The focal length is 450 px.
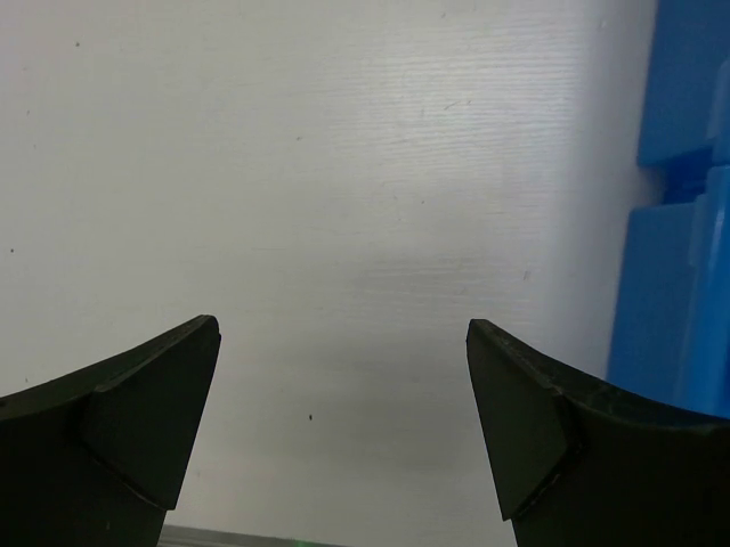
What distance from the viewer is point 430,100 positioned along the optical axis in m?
0.279

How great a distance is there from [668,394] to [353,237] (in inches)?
7.53

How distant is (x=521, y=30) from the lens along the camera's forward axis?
265 mm

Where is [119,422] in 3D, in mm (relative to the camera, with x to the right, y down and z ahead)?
(-48, 29, 90)

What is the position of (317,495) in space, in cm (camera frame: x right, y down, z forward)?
(-2.9, 16.1, 32.9)

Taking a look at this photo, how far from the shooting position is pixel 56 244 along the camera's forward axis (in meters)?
0.342

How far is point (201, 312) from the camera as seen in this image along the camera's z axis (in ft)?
1.073

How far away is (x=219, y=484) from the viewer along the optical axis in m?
0.344

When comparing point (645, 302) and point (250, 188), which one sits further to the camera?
point (250, 188)

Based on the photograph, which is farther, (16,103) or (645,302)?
(16,103)

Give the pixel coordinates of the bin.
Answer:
(684, 227)

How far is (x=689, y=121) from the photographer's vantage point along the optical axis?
0.201 m

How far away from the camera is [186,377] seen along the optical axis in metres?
0.124

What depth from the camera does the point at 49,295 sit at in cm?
34.9

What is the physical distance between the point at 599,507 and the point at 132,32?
0.371m

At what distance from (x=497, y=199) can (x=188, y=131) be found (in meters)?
0.214

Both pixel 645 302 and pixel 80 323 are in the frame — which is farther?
pixel 80 323

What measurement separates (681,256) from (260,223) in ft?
0.788
